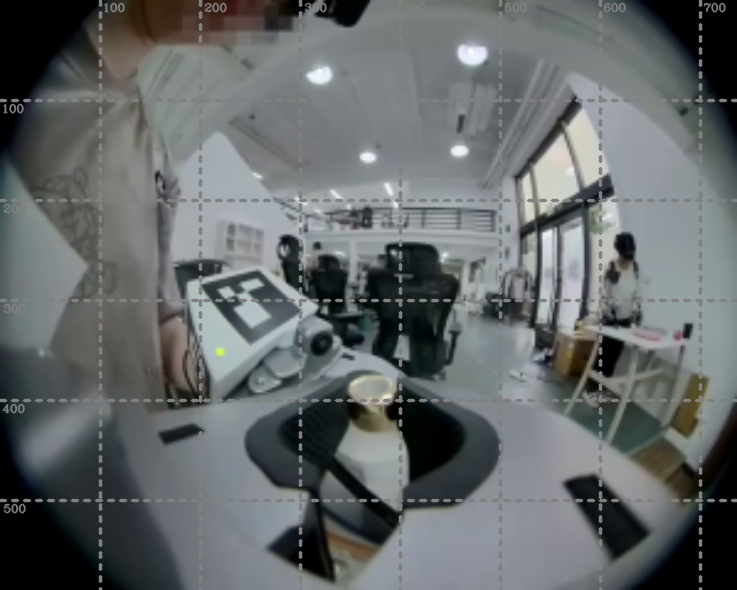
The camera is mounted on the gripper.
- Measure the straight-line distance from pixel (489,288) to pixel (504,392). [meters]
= 4.52
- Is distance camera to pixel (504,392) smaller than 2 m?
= yes
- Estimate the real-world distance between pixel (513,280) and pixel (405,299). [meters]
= 4.20
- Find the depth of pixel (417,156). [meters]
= 4.74
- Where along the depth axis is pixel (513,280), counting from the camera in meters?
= 3.60
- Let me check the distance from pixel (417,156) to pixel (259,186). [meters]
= 4.78
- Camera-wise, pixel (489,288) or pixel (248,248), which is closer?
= pixel (248,248)
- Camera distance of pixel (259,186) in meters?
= 3.11
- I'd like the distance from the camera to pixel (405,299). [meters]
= 0.93
